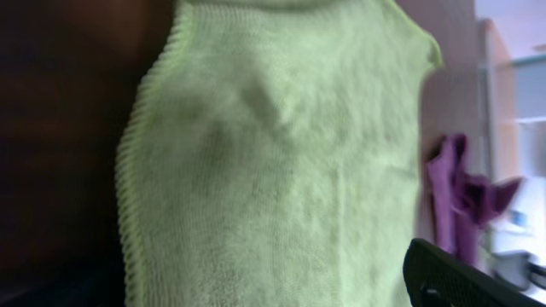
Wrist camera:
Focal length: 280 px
In the tool frame, the cloth at (268, 158) is offset from the fingertips by 2 millimetres left, 8 millimetres up and 56 millimetres forward.
